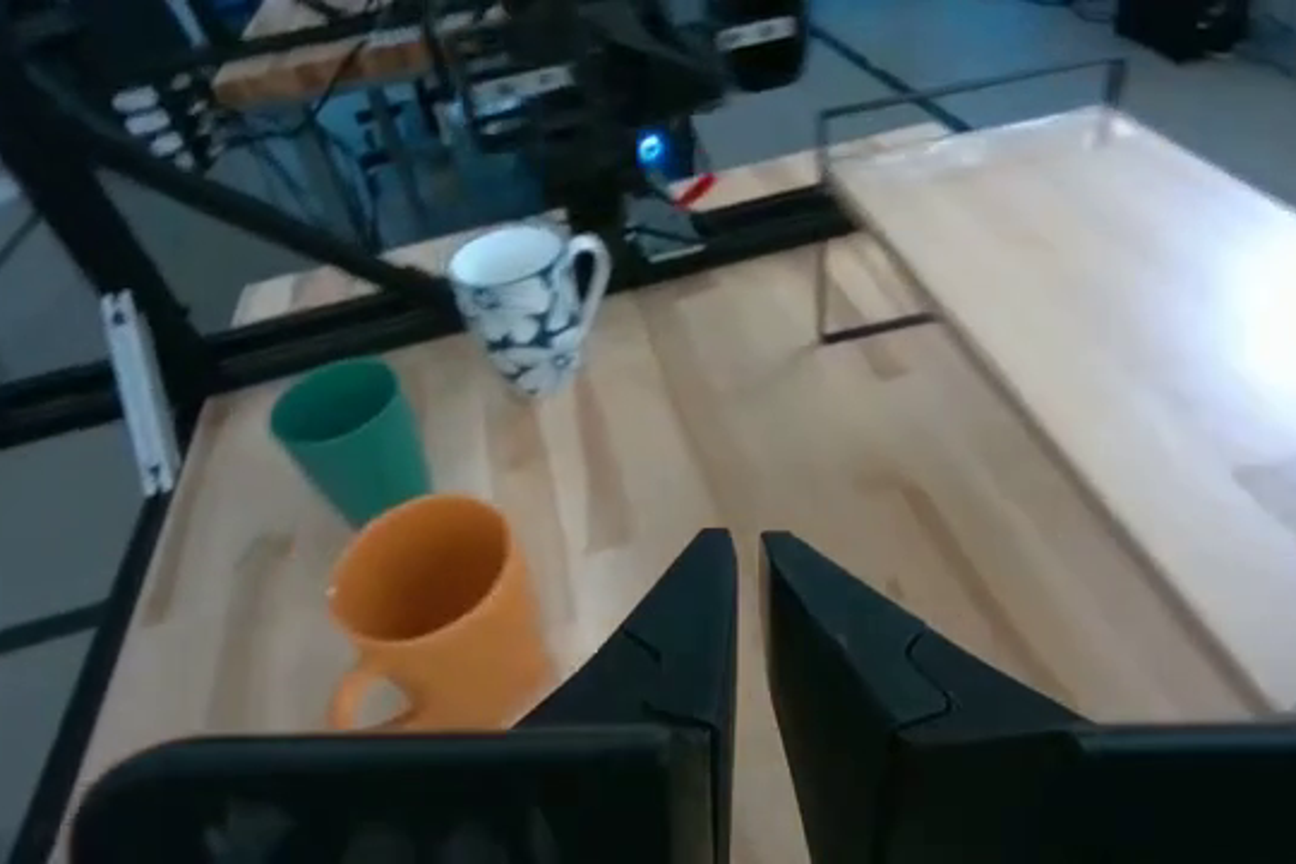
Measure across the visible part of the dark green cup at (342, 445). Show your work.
Real size ≈ 7.0 cm
Opposite edges: (298, 467), (412, 411)
Size in the image = √((412 - 298)² + (467 - 411)²) = 127 px
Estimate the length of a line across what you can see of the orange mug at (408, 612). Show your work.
Real size ≈ 9.1 cm
Opposite edges: (332, 612), (536, 612)
Size in the image = 536 - 332 = 204 px
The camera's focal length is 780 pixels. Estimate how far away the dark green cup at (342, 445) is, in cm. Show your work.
Depth = focal length · real size / size in the image = 780 · 7.0 / 127 = 43.0 cm
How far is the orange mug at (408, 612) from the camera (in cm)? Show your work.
Depth = focal length · real size / size in the image = 780 · 9.1 / 204 = 34.8 cm
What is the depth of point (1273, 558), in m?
0.251
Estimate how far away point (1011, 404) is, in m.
0.329
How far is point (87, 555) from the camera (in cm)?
173.0
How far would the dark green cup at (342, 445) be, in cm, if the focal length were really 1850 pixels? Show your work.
Depth = focal length · real size / size in the image = 1850 · 7.0 / 127 = 102.0 cm
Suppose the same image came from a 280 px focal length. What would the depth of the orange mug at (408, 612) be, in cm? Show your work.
Depth = focal length · real size / size in the image = 280 · 9.1 / 204 = 12.5 cm
